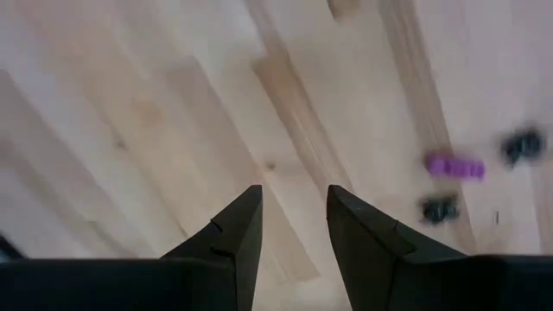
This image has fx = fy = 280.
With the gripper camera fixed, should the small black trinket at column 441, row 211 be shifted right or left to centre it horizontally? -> Left.
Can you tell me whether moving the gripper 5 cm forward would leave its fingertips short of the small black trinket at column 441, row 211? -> Yes.
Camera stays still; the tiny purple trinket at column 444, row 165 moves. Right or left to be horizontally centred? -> Left.
